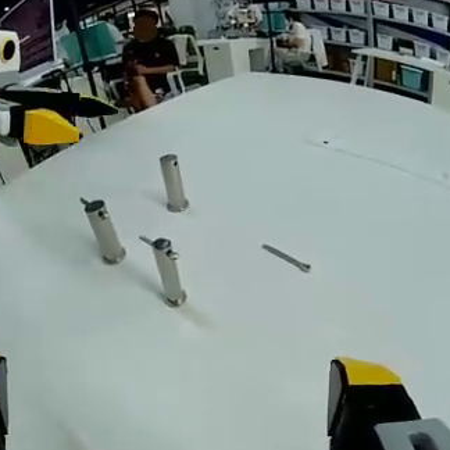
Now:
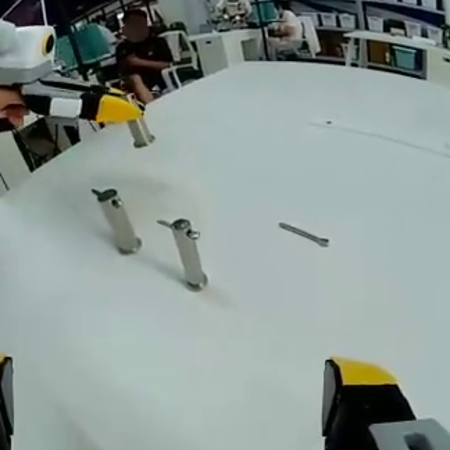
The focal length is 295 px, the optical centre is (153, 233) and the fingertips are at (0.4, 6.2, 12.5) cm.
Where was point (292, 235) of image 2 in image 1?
[275, 257]
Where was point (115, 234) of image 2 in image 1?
[101, 244]
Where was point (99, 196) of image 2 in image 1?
[86, 206]
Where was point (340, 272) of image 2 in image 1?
[323, 297]
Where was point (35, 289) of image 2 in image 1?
[20, 293]
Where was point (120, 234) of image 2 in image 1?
[105, 244]
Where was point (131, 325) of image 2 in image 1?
[110, 337]
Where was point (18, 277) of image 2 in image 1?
[4, 279]
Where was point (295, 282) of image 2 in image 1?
[273, 306]
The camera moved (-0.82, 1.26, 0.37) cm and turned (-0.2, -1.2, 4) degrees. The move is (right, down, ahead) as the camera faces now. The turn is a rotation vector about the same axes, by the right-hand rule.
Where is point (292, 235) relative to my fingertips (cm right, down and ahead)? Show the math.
In image 1: (275, 257)
Lens distortion: too large to triangulate
Depth by eye ~ 25.0 cm
Right of the camera ~ 12.8 cm
Down from the camera ~ 0.2 cm
Offset = (right, down, depth) - fingertips = (12.8, 0.2, 25.0) - (0.4, 6.2, 12.5) = (12.4, -6.0, 12.5) cm
Between the fingers? no
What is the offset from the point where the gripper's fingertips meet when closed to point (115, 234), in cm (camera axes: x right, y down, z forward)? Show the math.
In image 1: (101, 244)
Lens distortion: too large to triangulate
Depth by eye ~ 28.3 cm
Right of the camera = (x - centre x) * depth / focal length = (115 - 153) * 28.3 / 295 = -3.6 cm
Down from the camera = (y - centre y) * depth / focal length = (234 - 233) * 28.3 / 295 = 0.1 cm
Offset = (right, down, depth) - fingertips = (-3.6, 0.1, 28.3) - (0.4, 6.2, 12.5) = (-4.0, -6.1, 15.8) cm
Between the fingers? no
